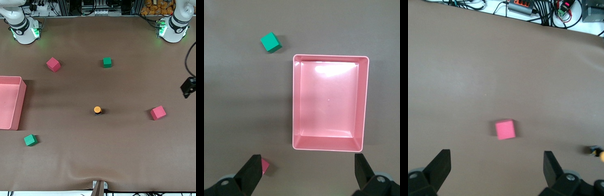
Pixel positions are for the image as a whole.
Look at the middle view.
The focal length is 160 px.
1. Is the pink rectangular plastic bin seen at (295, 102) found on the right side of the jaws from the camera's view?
Nope
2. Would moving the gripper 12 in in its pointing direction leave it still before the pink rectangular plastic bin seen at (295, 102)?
Yep
